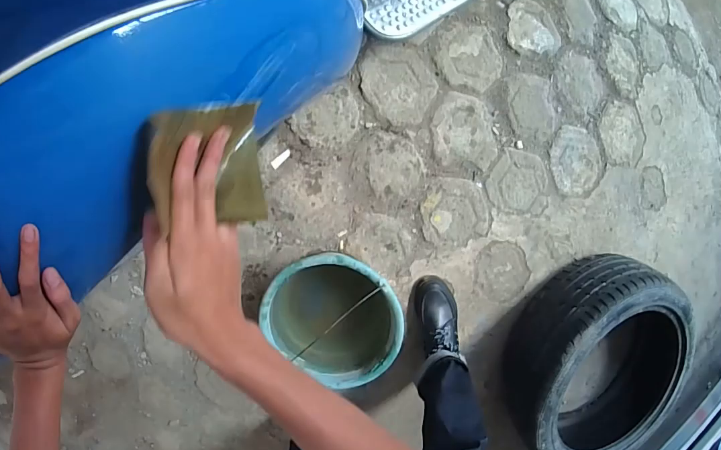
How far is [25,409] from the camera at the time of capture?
0.240 meters

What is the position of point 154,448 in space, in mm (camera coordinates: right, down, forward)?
(-645, 721, 1064)

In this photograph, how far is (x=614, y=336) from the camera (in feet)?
3.722

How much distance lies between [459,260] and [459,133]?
1.036ft

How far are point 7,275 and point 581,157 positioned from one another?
3.953 ft

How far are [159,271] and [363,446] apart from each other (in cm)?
21.5

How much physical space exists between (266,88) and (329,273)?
2.305 ft

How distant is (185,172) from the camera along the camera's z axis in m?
0.284

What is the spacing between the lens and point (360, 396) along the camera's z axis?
3.354 feet

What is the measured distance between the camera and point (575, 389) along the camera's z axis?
1158mm

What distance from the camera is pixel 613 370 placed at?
118.3 cm

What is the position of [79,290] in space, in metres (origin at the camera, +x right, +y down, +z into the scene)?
(-0.248, 0.054, 0.302)

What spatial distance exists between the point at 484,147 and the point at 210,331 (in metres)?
0.858

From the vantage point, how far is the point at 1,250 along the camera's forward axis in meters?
0.203

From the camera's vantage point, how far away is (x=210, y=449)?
42.74 inches

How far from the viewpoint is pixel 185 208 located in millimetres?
288

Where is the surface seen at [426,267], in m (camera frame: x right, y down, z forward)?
(0.167, 0.102, 1.029)

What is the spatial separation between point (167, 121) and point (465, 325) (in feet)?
3.221
